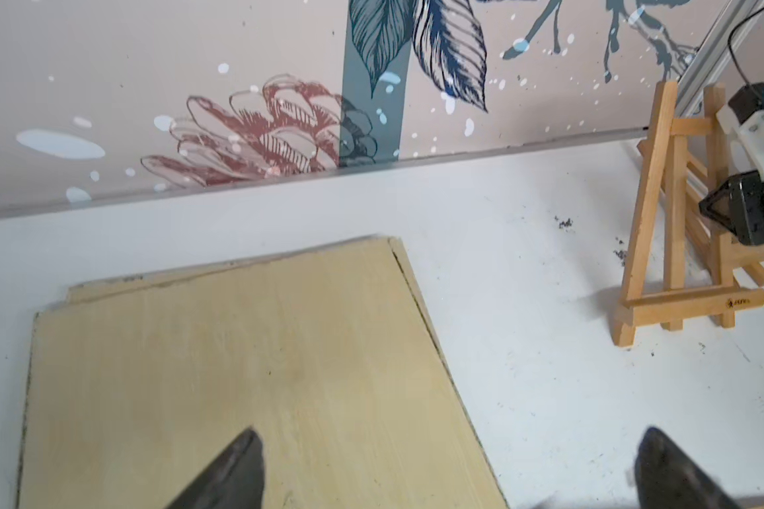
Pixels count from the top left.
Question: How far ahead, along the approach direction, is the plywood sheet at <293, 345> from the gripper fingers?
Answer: approximately 22.5cm

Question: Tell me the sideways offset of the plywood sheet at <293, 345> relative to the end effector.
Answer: left by 13.1cm

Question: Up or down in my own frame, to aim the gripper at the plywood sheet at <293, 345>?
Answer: down

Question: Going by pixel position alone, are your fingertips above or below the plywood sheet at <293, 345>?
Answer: below

